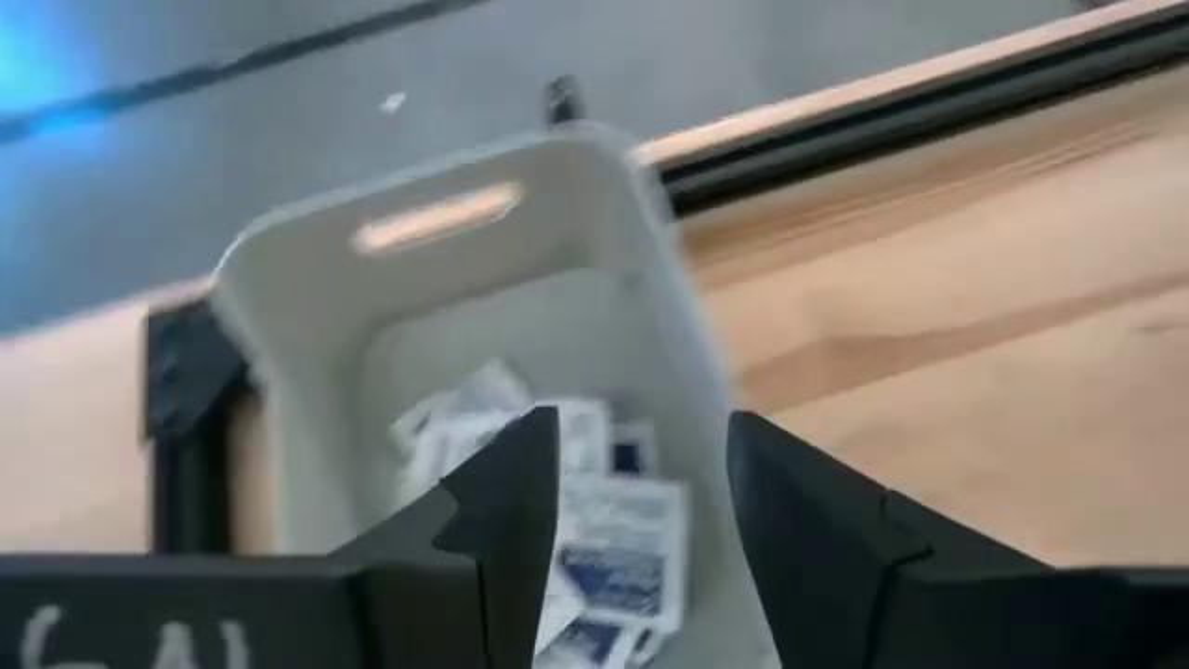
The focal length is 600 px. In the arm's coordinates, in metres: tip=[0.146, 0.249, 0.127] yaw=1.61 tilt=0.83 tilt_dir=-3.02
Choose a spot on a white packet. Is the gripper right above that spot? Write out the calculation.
White packet: pixel (621, 513)
Where the gripper would land: (657, 544)
Error right in the picture ≈ -0.014 m
Error up in the picture ≈ 0.012 m
Picture right, in the arm's axes = (cos(yaw), sin(yaw)) = (cos(1.61), sin(1.61)) = (-0.039, 0.999)
Picture up, in the arm's axes = (-sin(yaw), cos(yaw)) = (-0.999, -0.039)
Move = error right × picture right + error up × picture up = -0.014 × (-0.039, 0.999) + 0.012 × (-0.999, -0.039) = (-0.011, -0.014) m
Target = tip + move = (0.146, 0.249) + (-0.011, -0.014) = (0.135, 0.235) m
Length of the move = √((-0.011)² + (-0.014)²) = 0.018 m
Lined up (within 0.02 m)? 0.018 < 0.02, so yes
